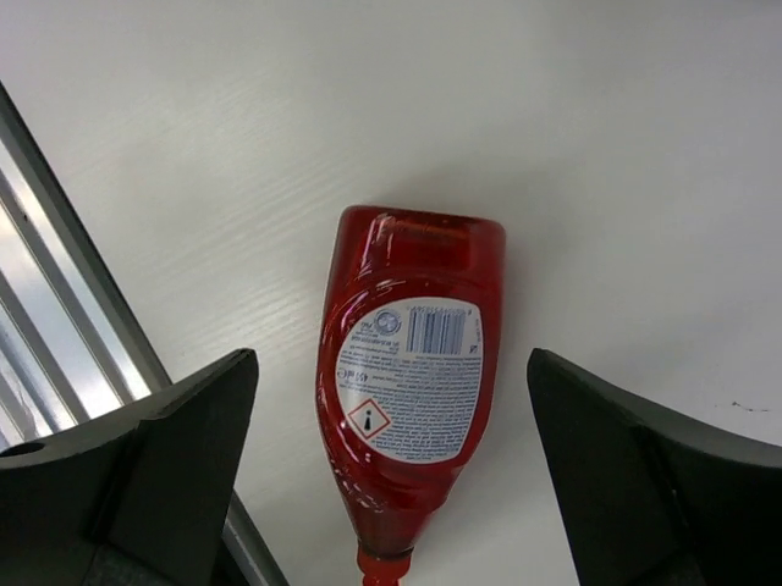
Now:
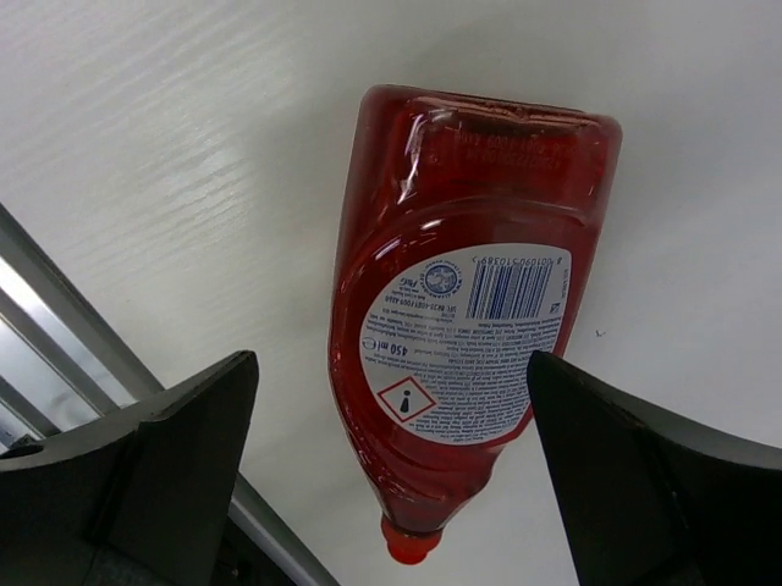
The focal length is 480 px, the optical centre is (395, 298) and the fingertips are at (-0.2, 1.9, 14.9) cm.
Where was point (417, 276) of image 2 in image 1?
[371, 320]
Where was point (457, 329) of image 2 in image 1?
[401, 359]
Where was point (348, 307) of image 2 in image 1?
[328, 344]
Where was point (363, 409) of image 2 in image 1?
[337, 428]
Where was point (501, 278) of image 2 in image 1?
[428, 322]
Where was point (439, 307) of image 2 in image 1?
[387, 342]
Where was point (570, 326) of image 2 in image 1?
[492, 368]
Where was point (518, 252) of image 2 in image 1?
[439, 303]
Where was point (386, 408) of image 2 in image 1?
[354, 426]
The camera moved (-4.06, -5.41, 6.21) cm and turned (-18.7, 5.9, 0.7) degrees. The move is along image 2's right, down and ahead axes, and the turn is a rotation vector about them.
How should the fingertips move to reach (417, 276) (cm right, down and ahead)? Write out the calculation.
Same point in image 1: (371, 320)
Lens distortion: small
Corrected for the turn = (371, 320) rotated by (18.7, -5.9, -0.7) degrees = (318, 160)
Shift in y = 160 - 276 = -116 px
Pixels from centre = 160 - 298 = -138 px
Depth = (focal length · move down - pixels from centre · move ahead) / shift = (480 · (-5.41) - (-138) · 6.21) / (-116) = (-2596.8 - (-856.98)) / (-116) = -1739.82 / (-116) = 15.0 cm
Right of the camera = (x - centre x) · depth / focal length = (417 - 395) · 15.0 / 480 = 0.7 cm
Down from the camera = (y - centre y) · depth / focal length = (276 - 298) · 15.0 / 480 = -0.7 cm
From the fingertips = (right, down, depth) - fingertips = (0.7, -0.7, 15.0) - (-0.2, 1.9, 14.9) = (0.9, -2.6, 0.1) cm
Between the fingers? no
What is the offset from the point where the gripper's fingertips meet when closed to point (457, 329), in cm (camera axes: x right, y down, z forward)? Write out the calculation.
Same point in image 1: (401, 359)
Lens distortion: small
Corrected for the turn = (401, 359) rotated by (18.7, -5.9, -0.7) degrees = (351, 201)
Shift in y = 201 - 329 = -128 px
Pixels from centre = 201 - 298 = -97 px
Depth = (focal length · move down - pixels from centre · move ahead) / shift = (480 · (-5.41) - (-97) · 6.21) / (-128) = (-2596.8 - (-602.37)) / (-128) = -1994.43 / (-128) = 15.6 cm
Right of the camera = (x - centre x) · depth / focal length = (457 - 395) · 15.6 / 480 = 2.0 cm
Down from the camera = (y - centre y) · depth / focal length = (329 - 298) · 15.6 / 480 = 1.0 cm
From the fingertips = (right, down, depth) - fingertips = (2.0, 1.0, 15.6) - (-0.2, 1.9, 14.9) = (2.2, -0.9, 0.7) cm
Between the fingers? maybe
